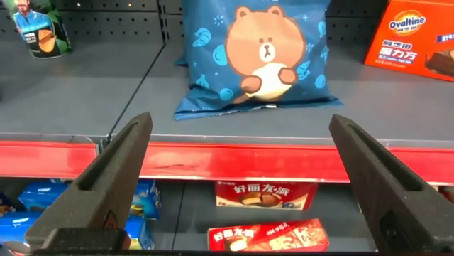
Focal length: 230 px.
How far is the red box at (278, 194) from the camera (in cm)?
60.3
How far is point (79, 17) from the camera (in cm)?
45.2
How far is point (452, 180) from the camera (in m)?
0.26
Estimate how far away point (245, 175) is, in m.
0.26
